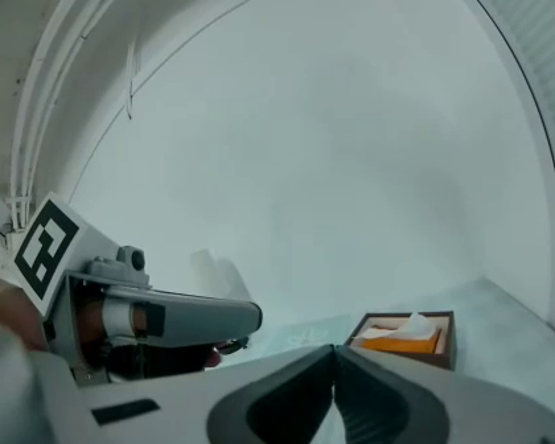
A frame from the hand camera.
1. Straight-line distance, the spot at (287, 197) to the box seen at (407, 337)?
about 519 mm
2. What margin of depth does the spot at (264, 198) have over the box seen at (407, 337)?
about 420 mm
3. Given the spot at (163, 301) and the spot at (394, 157), return the one closer to the camera.
the spot at (163, 301)
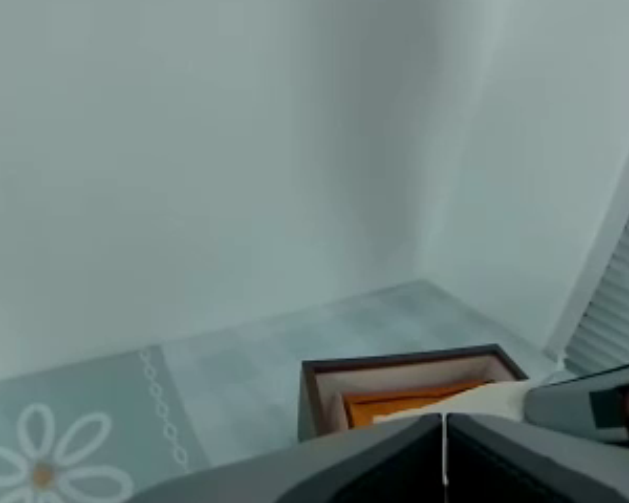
4. Straight-line distance, the box seen at (405, 372) to the spot at (233, 15)?
about 365 mm
5. What margin of depth does the spot at (518, 363) have over the box seen at (405, 372)?
about 125 mm
6. Given the spot at (514, 168) and the spot at (233, 15), return the one closer to the camera.
the spot at (233, 15)
